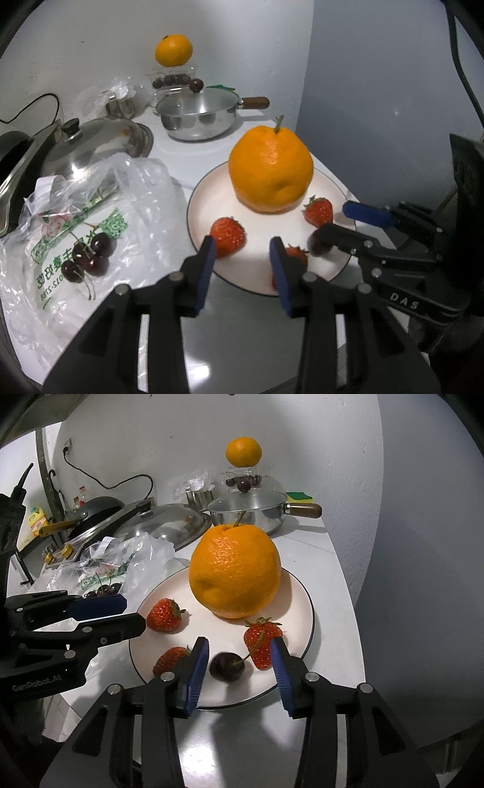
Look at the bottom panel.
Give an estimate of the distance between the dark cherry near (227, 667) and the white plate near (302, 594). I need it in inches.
about 4.1 in
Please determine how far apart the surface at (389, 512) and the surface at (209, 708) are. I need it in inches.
about 18.4 in
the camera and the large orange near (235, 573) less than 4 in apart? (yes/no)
no
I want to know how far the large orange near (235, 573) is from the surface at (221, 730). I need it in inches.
about 5.1 in
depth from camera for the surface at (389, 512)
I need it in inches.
about 11.1 in
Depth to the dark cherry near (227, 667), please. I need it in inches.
about 4.7 in
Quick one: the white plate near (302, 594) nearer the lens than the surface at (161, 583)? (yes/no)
yes
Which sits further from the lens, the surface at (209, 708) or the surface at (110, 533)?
the surface at (110, 533)
